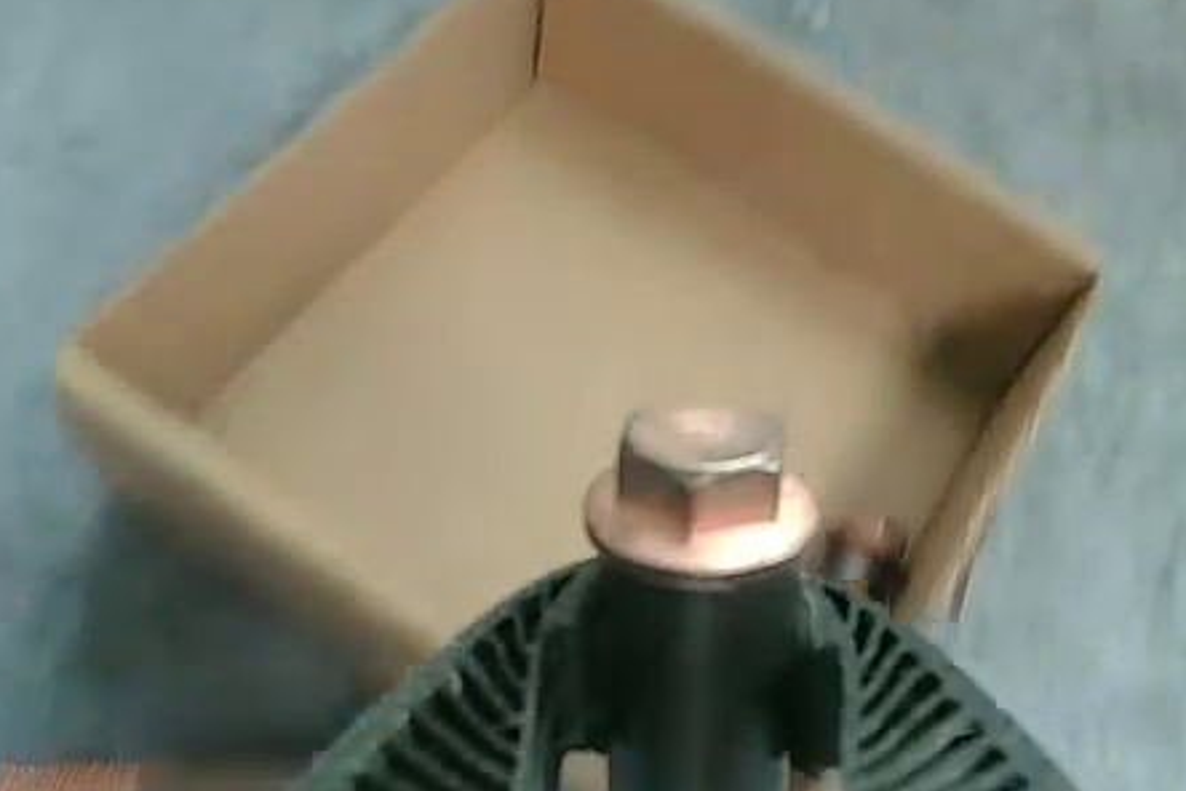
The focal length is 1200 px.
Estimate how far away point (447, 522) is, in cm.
25.6
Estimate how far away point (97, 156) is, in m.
0.28
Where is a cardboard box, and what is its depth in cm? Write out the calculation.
Location: (287, 233)
Opposite edges: (383, 671), (777, 48)
Span in the image = √((777 - 383)² + (671 - 48)²) = 737 px
Physical span ≈ 15.8 cm
Distance = focal length · physical span / span in the image = 1200 · 15.8 / 737 = 25.7 cm
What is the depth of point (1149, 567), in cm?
29.1
